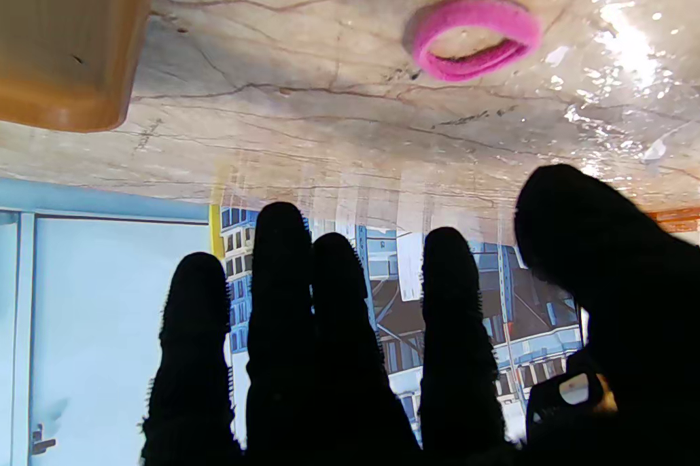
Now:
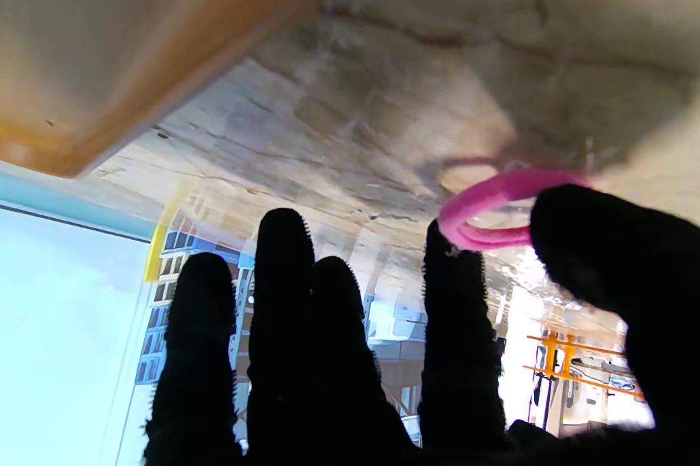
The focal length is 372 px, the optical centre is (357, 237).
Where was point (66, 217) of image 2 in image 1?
[129, 215]
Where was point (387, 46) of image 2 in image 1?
out of view
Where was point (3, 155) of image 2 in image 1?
[50, 123]
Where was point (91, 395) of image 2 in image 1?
hidden
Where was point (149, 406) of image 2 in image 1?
hidden
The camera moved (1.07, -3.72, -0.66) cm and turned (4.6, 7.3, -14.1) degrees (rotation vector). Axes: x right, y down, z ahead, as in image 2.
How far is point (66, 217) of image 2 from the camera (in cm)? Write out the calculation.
Same point in image 1: (129, 215)
Lens distortion: small
With the camera's turn undone = (129, 215) rotated by (-4.6, -7.3, 14.1) degrees = (71, 178)
Shift in y = 178 - 217 = -39 px
Pixels from centre = 178 - 237 = -59 px
Depth = (focal length * move down - pixels from centre * move ahead) / shift = (372 * (-3.72) - (-59) * (-0.66)) / (-39) = (-1383.84 - 38.94) / (-39) = -1422.78 / (-39) = 36.5 cm
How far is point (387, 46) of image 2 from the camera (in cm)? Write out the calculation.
Same point in image 1: out of view, so can't triangulate
Depth by eye ≈ 6.5 cm
